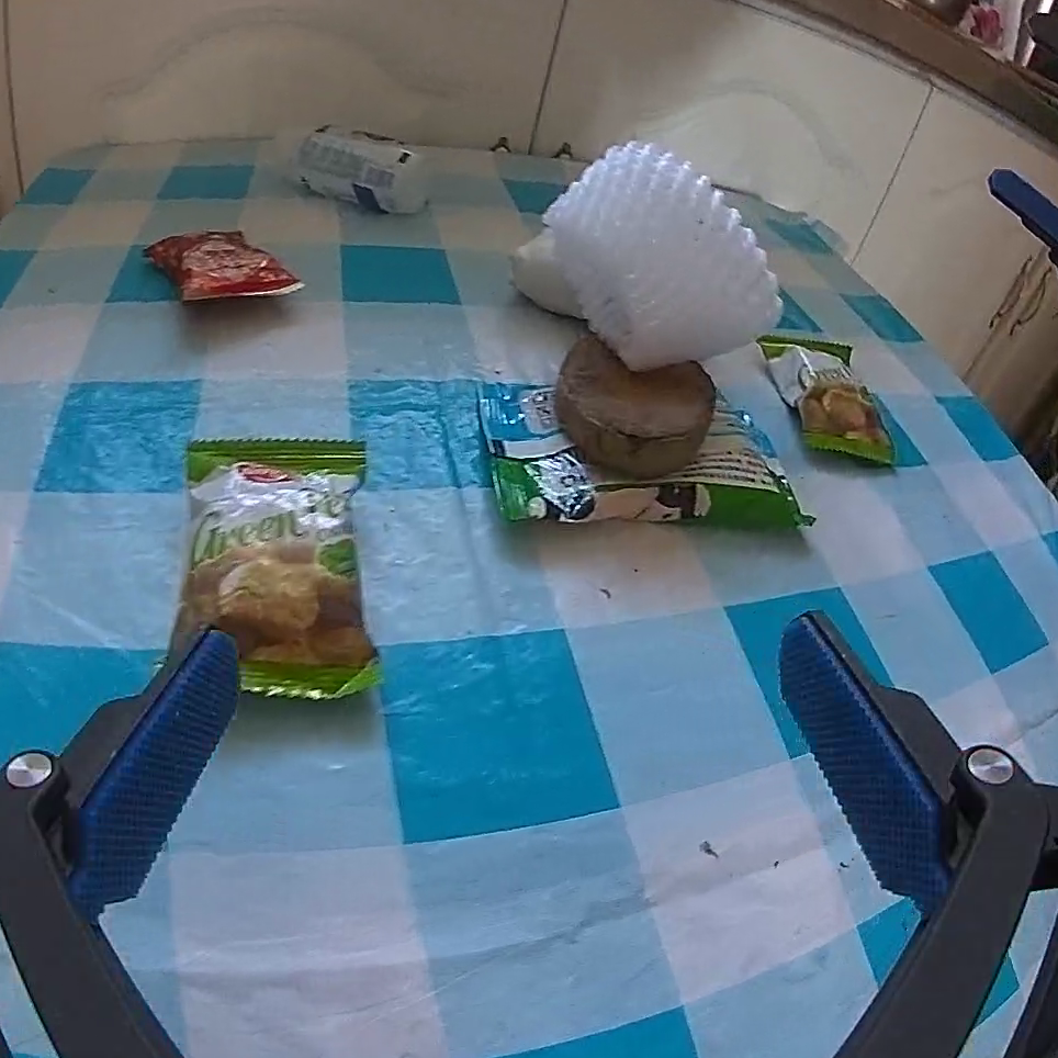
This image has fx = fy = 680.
If you walked around to the far side and faced the camera, would the small green wrapper at (832, 401) be on your right or left relative to the larger green wrapper at (662, 494)?
left
Would moving the gripper rightward in the image take it from the larger green wrapper at (662, 494) toward the red wrapper at (217, 266)?
no
If a laser pointer held at the small green wrapper at (832, 401) put its dot on the brown round disc, in which direction across the image was it shining, left or right?
left
Seen from the camera, is the motion left or right when the hand shifts sideways from where the brown round disc is to where the red wrapper at (217, 266) is?
left
